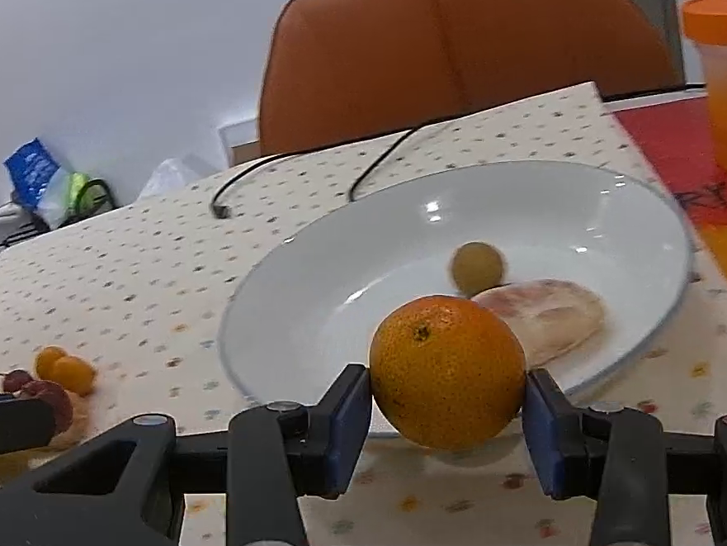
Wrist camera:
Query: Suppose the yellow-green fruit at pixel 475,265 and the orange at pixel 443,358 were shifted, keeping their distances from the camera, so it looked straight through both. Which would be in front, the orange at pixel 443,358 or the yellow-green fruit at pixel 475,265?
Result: the orange
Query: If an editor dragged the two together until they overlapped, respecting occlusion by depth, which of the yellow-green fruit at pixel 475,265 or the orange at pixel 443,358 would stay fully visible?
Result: the orange
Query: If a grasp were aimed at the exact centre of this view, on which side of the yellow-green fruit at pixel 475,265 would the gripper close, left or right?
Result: left
